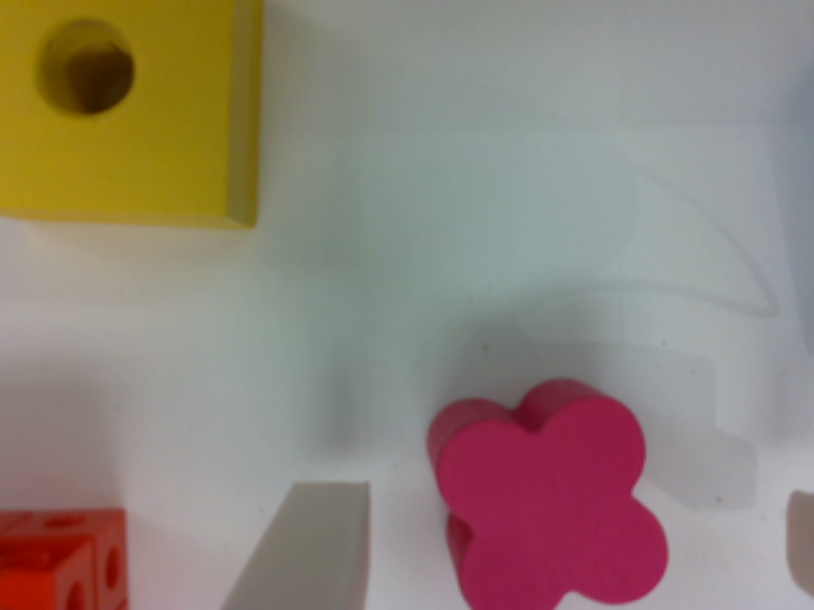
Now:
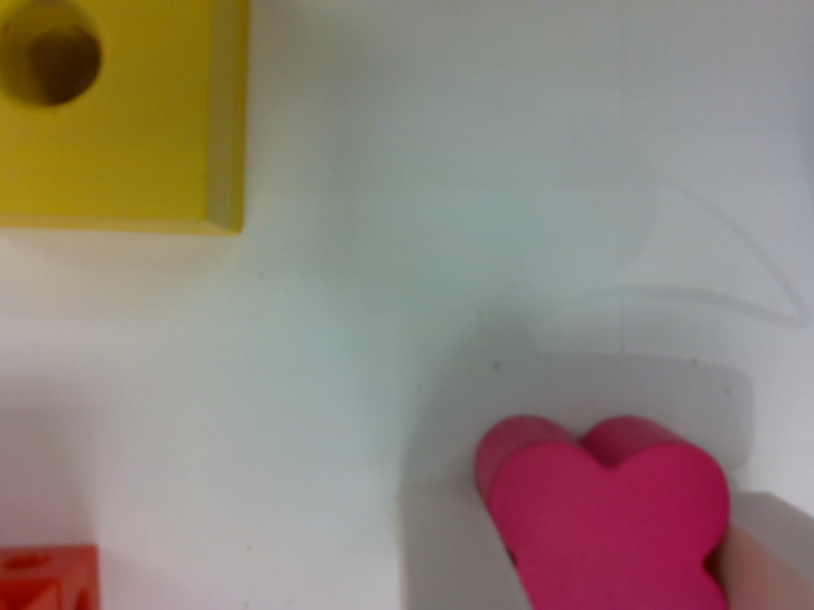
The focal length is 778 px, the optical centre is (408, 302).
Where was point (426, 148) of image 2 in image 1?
[422, 151]
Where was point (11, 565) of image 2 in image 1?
[49, 524]
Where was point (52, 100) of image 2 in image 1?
[88, 109]
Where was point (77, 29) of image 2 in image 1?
[110, 44]
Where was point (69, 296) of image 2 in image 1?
[100, 284]
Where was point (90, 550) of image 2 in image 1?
[119, 513]
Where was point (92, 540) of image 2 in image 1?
[121, 504]
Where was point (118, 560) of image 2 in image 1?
[143, 522]
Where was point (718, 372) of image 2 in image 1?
[686, 355]
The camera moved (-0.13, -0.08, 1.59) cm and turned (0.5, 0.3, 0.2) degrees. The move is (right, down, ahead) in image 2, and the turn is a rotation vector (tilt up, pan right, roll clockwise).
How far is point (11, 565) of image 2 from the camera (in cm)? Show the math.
In image 1: (49, 524)
Lens distortion: small
Corrected for the turn = (49, 524) rotated by (-0.5, -0.3, -0.2) degrees = (44, 533)
Disparity in x = 44 - 11 = 33 px
Pixels from centre = 44 - 408 = -364 px
Depth = (focal length * move right - pixels from centre * move ahead) / disparity = (778 * (-0.13) - (-364) * 1.59) / 33 = (-101.14 - (-578.76)) / 33 = 477.62 / 33 = 14.5 cm
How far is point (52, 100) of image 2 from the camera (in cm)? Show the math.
In image 1: (88, 109)
Lens distortion: small
Corrected for the turn = (88, 109) rotated by (-0.5, -0.3, -0.2) degrees = (83, 117)
Disparity in x = 83 - 52 = 31 px
Pixels from centre = 83 - 408 = -325 px
Depth = (focal length * move right - pixels from centre * move ahead) / disparity = (778 * (-0.13) - (-325) * 1.59) / 31 = (-101.14 - (-516.75)) / 31 = 415.61 / 31 = 13.4 cm
